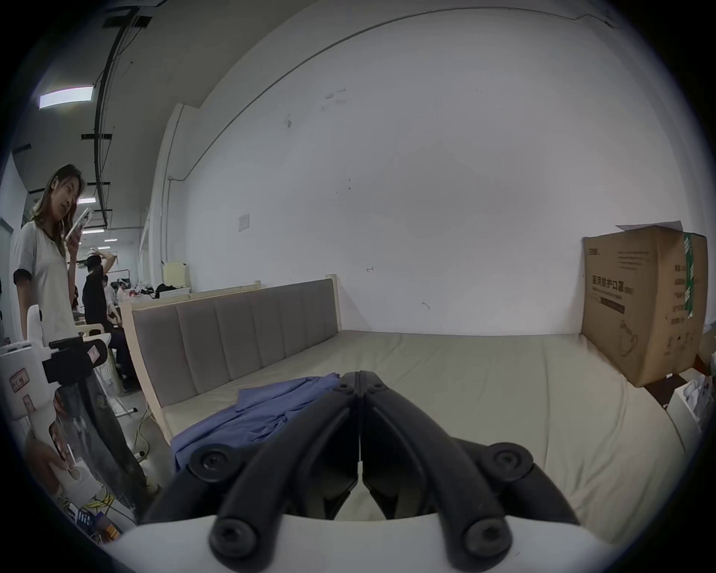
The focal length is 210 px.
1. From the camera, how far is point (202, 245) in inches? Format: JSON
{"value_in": 102.1}
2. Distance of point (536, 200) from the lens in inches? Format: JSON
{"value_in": 30.1}
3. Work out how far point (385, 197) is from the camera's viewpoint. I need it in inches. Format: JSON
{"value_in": 46.3}
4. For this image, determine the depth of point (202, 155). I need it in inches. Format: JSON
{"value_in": 101.5}
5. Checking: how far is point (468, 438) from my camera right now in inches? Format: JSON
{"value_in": 14.2}
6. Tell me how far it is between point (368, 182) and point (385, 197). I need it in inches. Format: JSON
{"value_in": 6.2}
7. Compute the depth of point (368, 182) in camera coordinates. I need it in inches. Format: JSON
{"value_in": 48.0}
